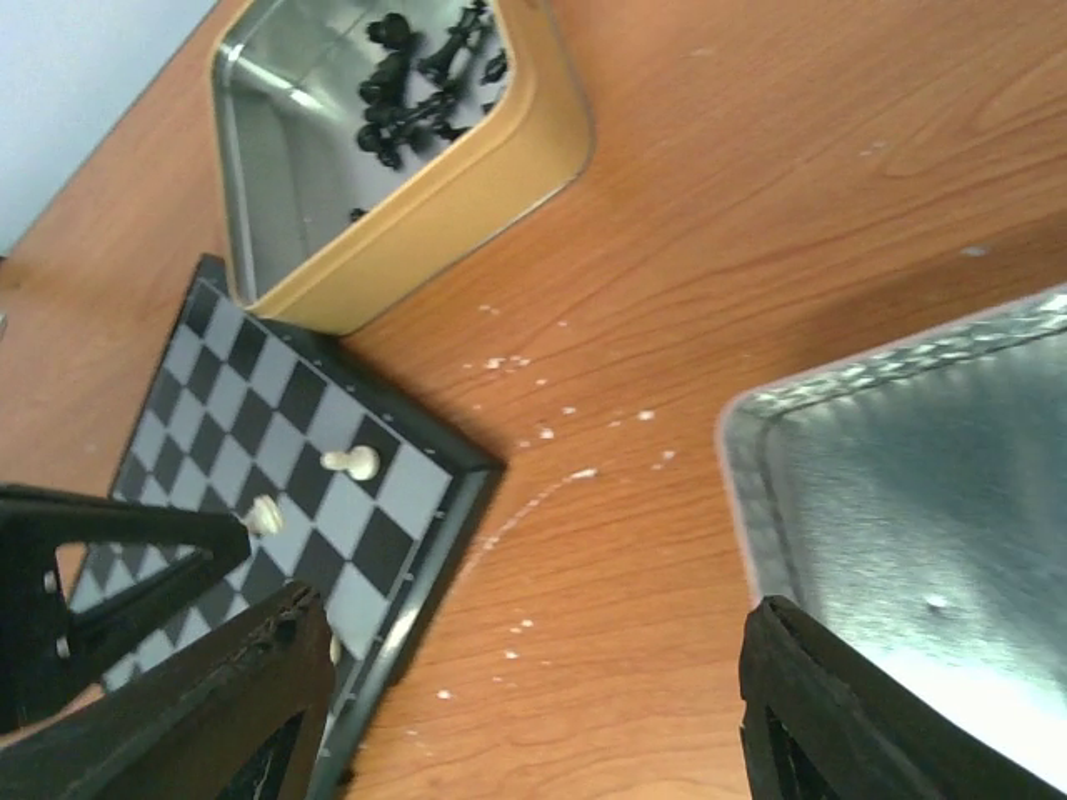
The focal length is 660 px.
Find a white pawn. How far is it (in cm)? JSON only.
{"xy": [360, 462], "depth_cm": 29.8}
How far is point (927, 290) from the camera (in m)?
0.20
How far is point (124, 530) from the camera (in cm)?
21.0
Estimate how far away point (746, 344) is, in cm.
23.0
